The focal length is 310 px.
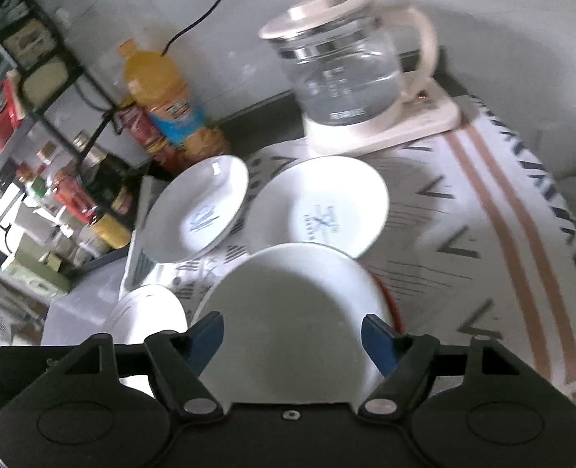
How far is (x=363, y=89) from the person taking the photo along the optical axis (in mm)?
330

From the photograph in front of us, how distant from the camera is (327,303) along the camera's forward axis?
0.805 ft

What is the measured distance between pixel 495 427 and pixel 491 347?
3.7cm

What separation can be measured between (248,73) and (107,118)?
267 millimetres

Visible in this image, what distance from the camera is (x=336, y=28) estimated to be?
10.80 inches

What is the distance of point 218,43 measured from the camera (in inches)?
16.87

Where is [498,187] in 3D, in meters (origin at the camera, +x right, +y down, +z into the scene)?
(0.244, -0.056, 0.291)

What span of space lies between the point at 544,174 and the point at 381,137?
22.3 centimetres

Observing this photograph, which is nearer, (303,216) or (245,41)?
(303,216)

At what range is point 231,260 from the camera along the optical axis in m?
0.399

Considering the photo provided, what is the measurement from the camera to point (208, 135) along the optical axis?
0.496m

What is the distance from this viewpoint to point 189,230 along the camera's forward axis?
0.471 m

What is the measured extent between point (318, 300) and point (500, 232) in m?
0.205

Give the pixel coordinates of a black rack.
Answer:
(48,108)

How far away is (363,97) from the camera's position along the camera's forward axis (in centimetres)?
33.8

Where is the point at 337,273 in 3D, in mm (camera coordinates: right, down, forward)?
(37, 29, 222)

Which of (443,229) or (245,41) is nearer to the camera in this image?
(443,229)

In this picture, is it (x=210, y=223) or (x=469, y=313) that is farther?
(x=210, y=223)
